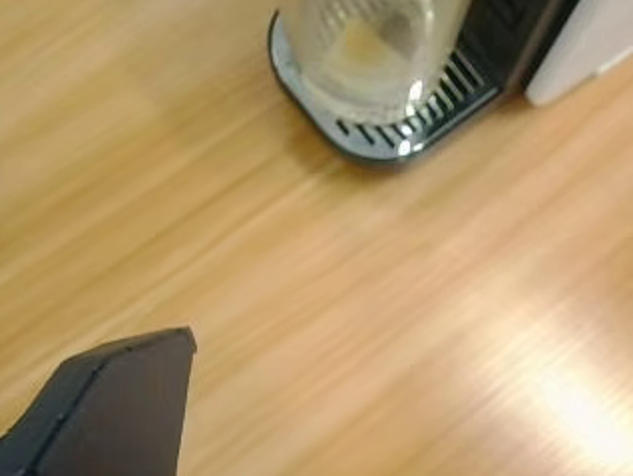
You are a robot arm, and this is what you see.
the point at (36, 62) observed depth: 289 mm
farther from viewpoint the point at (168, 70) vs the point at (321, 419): The point at (168, 70)
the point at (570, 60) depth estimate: 251 mm
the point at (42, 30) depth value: 294 mm
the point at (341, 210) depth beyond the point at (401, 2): 81 mm
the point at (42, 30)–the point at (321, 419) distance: 200 mm
